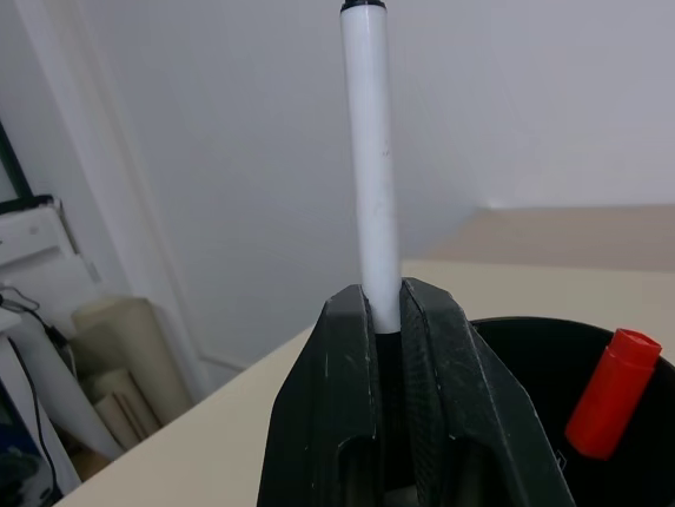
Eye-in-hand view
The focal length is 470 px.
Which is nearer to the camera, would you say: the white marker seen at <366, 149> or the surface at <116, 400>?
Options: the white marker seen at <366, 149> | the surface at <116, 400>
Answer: the white marker seen at <366, 149>
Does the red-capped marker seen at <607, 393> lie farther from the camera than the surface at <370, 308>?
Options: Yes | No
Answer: Yes
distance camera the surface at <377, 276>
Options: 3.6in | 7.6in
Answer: 3.6in
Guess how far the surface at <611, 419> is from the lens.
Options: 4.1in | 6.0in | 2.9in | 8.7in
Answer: 6.0in
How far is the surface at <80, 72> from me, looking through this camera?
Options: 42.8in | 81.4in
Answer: 42.8in
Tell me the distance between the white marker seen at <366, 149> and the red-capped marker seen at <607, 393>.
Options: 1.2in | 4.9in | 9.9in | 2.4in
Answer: 4.9in
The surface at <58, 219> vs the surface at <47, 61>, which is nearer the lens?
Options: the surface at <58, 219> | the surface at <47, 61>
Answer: the surface at <47, 61>
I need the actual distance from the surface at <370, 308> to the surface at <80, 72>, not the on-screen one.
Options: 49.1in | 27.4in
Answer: 49.1in
